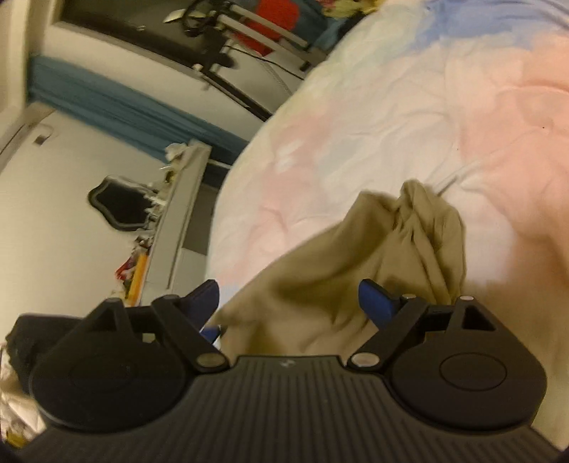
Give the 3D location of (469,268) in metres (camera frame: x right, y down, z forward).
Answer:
(0.115, 0.028, 0.140)

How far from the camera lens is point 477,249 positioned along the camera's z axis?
5.50 inches

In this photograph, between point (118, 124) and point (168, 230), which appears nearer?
point (168, 230)

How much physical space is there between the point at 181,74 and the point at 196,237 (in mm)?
1153

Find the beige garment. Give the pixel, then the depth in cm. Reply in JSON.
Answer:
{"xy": [356, 271], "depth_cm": 19.3}

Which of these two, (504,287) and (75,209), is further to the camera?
(75,209)

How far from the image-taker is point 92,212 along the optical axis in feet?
4.631

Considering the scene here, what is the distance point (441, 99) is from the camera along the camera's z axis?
19.9 cm

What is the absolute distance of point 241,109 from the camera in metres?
1.718

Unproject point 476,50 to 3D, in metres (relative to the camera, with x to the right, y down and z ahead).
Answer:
(0.181, -0.168, 0.165)

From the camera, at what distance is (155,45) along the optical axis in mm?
1360

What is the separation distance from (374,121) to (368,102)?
4.3 centimetres

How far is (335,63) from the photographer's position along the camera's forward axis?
1.354 ft

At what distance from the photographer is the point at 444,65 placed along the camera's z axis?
20.1cm

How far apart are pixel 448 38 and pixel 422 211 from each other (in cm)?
21.3

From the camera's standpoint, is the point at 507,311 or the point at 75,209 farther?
the point at 75,209

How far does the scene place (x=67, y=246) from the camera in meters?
1.208

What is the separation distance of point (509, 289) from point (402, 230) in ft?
0.300
